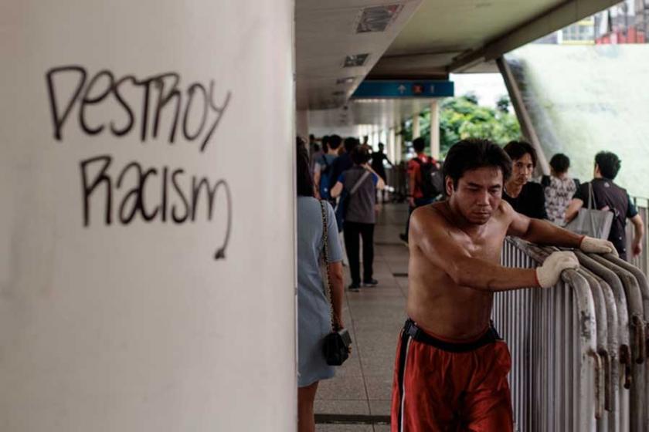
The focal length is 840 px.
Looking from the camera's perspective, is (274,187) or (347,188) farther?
(347,188)

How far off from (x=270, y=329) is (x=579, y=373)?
4.78ft

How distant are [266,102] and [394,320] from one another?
23.3 feet

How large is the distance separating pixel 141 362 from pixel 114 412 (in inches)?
4.4

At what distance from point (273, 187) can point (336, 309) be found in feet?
8.21

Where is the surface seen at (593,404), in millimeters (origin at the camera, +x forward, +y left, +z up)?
(2809, -898, -630)

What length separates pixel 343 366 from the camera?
7.11 meters

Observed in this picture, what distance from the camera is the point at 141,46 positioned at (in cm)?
167

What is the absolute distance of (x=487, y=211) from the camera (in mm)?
3613

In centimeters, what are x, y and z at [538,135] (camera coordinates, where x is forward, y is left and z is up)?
(2128, -542, 204)

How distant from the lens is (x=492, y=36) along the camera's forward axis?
22.8 meters

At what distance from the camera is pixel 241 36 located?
6.03 feet

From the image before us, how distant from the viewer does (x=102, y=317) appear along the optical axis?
5.44 ft

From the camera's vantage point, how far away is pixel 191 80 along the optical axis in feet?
5.71

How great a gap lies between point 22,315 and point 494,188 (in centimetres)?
239

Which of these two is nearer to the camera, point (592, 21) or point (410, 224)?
point (410, 224)

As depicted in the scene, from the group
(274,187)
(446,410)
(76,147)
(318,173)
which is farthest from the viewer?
(318,173)

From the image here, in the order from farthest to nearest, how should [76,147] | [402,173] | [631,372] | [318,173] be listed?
[402,173], [318,173], [631,372], [76,147]

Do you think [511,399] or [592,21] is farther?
[592,21]

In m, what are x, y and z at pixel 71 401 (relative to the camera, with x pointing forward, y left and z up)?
(1.67, 0.50, -0.37)

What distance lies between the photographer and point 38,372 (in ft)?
5.44

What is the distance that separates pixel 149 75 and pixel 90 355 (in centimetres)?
57

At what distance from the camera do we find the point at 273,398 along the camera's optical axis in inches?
79.4
